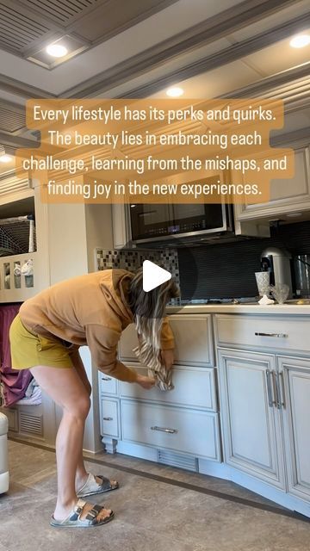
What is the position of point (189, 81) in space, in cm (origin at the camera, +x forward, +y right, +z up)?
(211, 17, 96)

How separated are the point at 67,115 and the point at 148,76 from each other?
1.91 ft

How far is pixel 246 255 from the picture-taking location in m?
2.82

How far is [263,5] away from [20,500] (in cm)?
248

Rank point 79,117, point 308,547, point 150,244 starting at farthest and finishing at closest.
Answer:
point 150,244 → point 79,117 → point 308,547

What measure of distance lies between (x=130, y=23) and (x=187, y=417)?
1947mm

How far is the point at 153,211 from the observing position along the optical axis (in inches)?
112

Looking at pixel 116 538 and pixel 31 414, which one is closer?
pixel 116 538

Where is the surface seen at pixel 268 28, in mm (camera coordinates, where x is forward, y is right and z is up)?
(1729, 457, 996)

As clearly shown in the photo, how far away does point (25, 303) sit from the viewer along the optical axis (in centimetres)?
208

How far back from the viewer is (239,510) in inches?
78.1

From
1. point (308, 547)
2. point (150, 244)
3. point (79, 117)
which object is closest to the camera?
point (308, 547)

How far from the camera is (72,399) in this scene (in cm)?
202

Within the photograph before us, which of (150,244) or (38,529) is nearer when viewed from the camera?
(38,529)

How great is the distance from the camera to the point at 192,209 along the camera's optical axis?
265cm

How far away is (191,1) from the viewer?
158 centimetres

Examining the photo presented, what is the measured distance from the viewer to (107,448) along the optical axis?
9.28 feet

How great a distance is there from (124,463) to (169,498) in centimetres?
56

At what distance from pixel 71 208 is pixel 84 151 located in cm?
39

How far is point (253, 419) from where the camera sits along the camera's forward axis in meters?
2.07

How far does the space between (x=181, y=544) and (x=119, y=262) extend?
6.09 feet

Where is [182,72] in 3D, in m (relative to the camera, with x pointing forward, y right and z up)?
(2.02, 0.13, 0.96)

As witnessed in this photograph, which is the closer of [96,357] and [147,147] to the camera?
[96,357]
